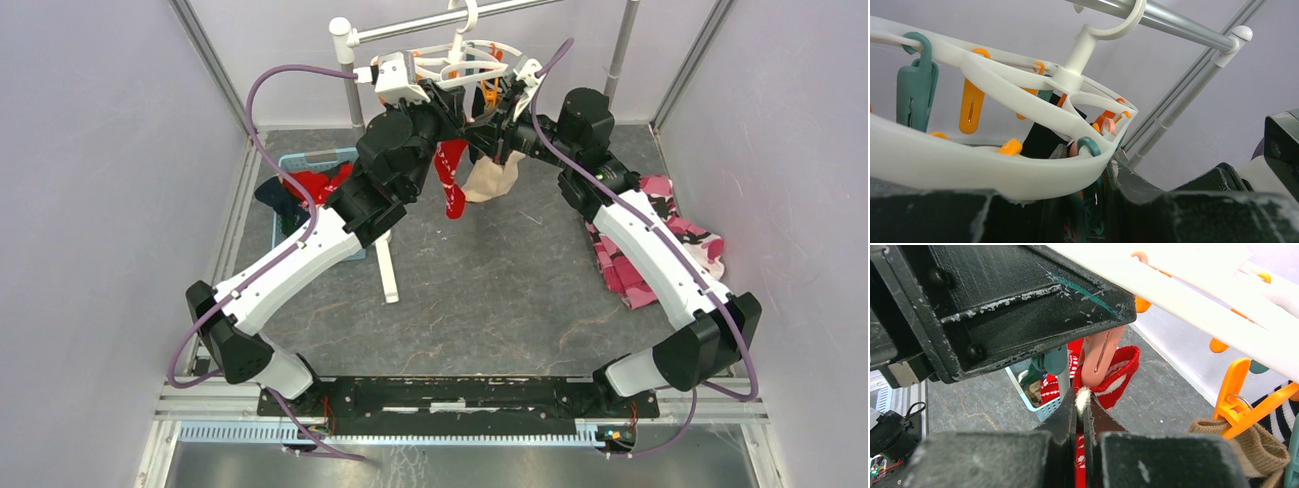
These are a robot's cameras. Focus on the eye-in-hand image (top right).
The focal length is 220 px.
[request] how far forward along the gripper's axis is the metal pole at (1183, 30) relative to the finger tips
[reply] 13.3 centimeters.
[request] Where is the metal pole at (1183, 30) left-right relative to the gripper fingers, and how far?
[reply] 10.1 centimeters right.
